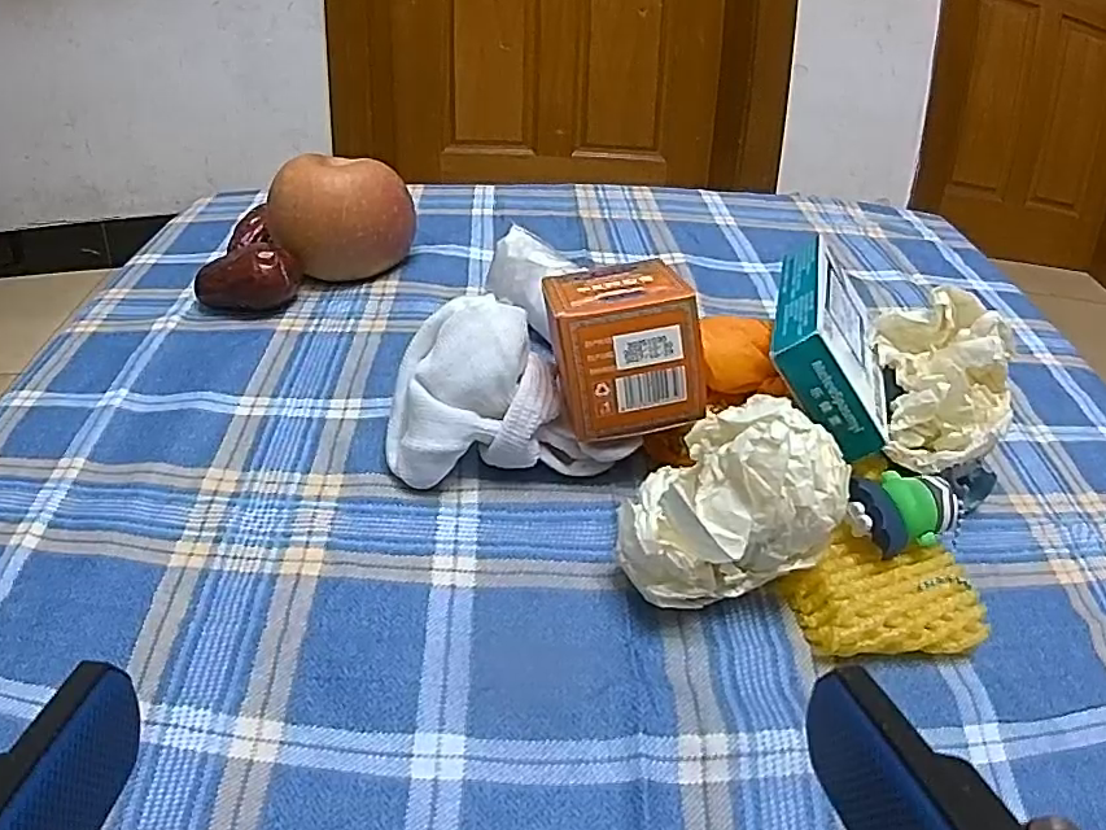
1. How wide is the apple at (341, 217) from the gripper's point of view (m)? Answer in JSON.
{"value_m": 0.075}
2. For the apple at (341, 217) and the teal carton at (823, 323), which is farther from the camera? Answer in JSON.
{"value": "apple"}
